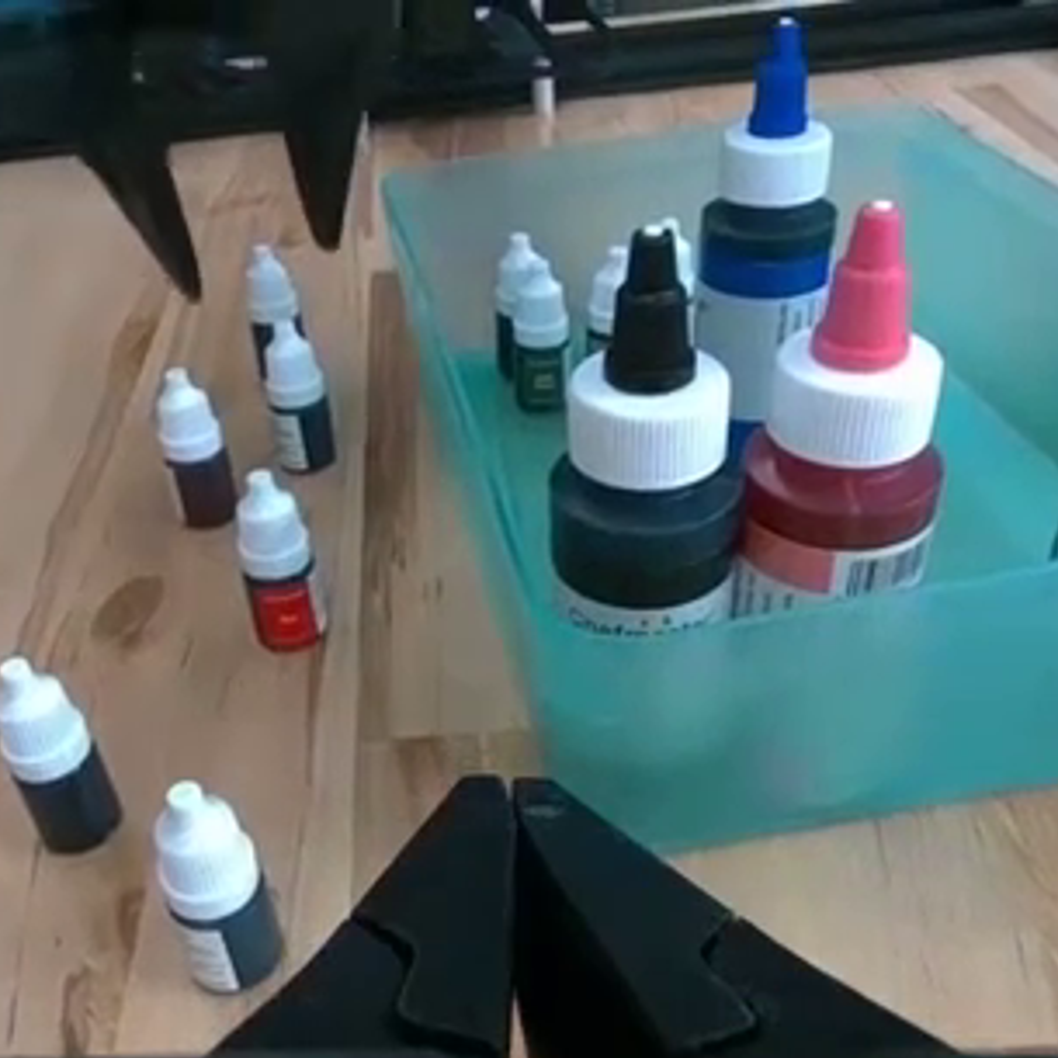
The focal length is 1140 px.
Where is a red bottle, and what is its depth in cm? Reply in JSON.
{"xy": [844, 463], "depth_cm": 19.5}
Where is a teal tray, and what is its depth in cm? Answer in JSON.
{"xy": [1035, 674], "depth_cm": 20.7}
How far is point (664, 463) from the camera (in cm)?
19.3
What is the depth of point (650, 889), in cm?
7.9
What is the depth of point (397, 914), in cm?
7.5
